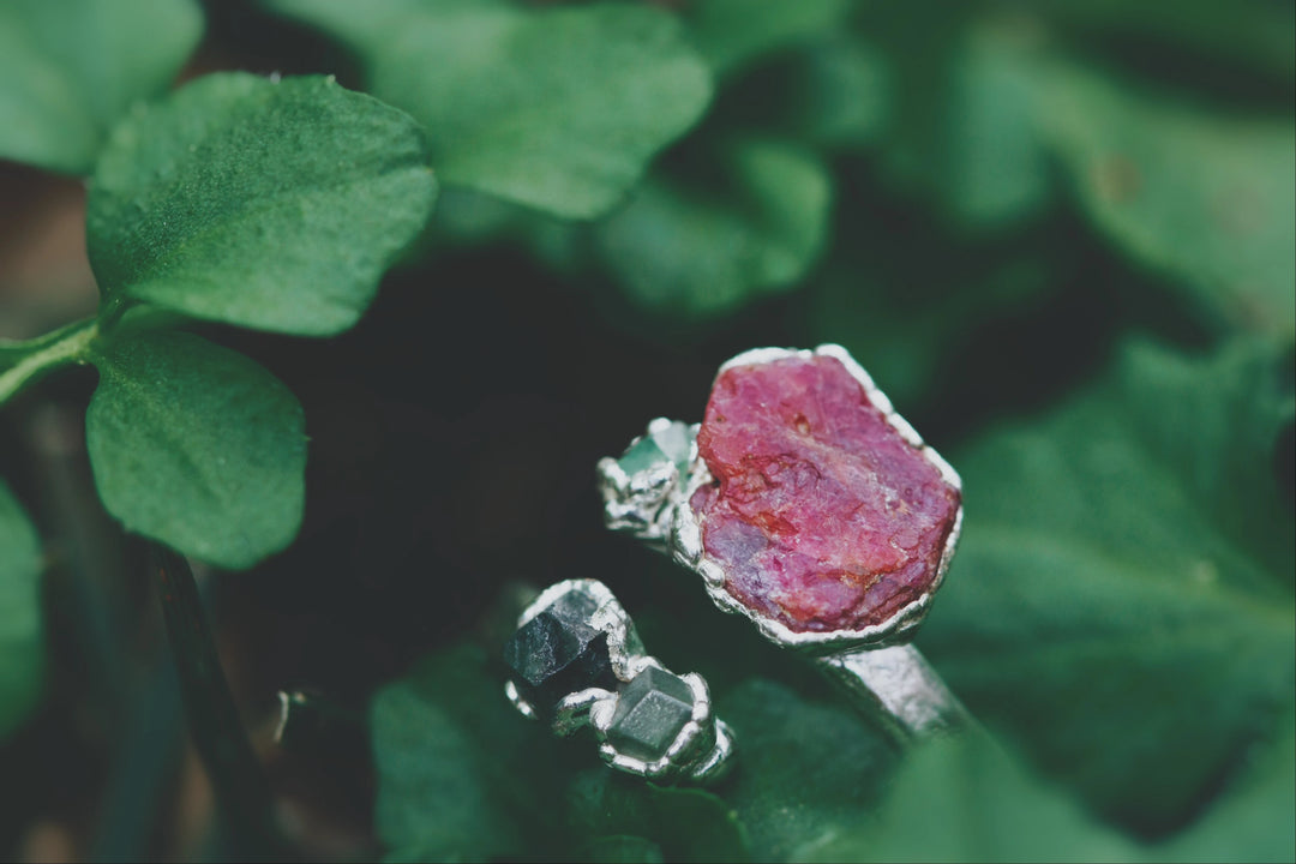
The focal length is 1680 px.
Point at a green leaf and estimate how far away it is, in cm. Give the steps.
Position in the image: (258, 202)
Opposite edges: (87, 221), (435, 184)
Size in the image = sqrt((435 - 87)^2 + (221 - 184)^2) = 350 px
True size: about 1.4 cm
Distance from the camera = focal length * true size / size in the image = 1680 * 1.4 / 350 = 6.7 cm
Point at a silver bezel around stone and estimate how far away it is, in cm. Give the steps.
Position in the image: (717, 575)
Opposite edges: (803, 349), (819, 653)
Size in the image = sqrt((819 - 803)^2 + (653 - 349)^2) = 304 px
True size: about 1.2 cm
Distance from the camera = focal length * true size / size in the image = 1680 * 1.2 / 304 = 6.6 cm
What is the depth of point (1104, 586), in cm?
8.6
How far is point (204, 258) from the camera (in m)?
0.067
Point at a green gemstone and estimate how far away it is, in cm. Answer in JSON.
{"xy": [651, 714], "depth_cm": 6.7}
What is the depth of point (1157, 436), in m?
0.089
